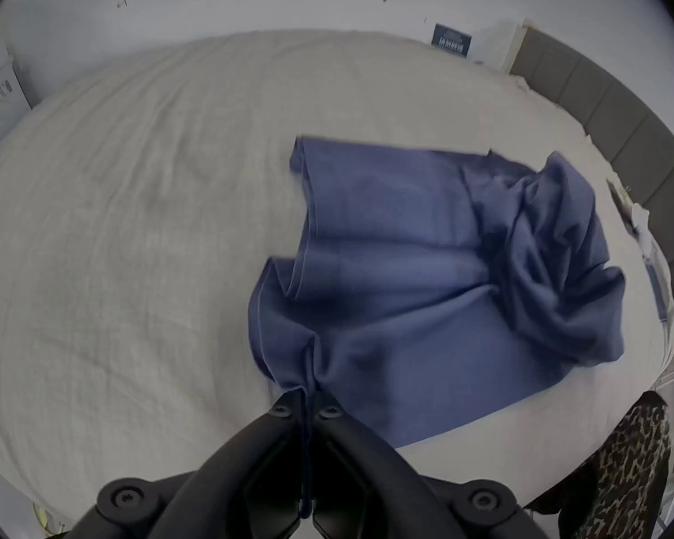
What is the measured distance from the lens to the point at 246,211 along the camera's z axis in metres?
0.169

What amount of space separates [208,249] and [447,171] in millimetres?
213

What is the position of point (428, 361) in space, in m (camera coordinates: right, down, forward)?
(0.057, 0.055, 0.144)

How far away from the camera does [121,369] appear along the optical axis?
10.4cm

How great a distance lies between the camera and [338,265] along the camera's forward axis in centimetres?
14.8

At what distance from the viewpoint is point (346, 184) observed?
0.597 ft

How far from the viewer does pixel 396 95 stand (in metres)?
0.301

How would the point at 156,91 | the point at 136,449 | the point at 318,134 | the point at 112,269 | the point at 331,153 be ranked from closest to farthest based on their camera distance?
1. the point at 136,449
2. the point at 112,269
3. the point at 331,153
4. the point at 318,134
5. the point at 156,91

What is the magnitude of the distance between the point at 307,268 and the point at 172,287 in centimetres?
8.5

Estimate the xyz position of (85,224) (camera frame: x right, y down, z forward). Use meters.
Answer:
(-0.210, -0.043, 0.142)

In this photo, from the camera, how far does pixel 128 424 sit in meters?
0.093

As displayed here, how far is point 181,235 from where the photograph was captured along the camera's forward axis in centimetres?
15.2

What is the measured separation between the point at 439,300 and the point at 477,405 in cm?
7.8

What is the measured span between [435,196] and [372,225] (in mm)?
67

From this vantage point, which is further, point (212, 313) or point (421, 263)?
point (421, 263)

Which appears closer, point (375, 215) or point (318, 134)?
point (375, 215)

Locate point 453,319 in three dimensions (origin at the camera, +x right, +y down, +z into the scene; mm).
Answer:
(78, 32, 158)

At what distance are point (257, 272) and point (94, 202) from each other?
7.07 inches

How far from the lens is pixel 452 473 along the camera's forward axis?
0.124 metres

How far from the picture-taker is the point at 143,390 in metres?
0.103

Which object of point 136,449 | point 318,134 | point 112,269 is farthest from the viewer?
point 318,134

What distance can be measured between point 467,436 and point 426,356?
69 millimetres

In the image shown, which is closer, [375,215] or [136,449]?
[136,449]
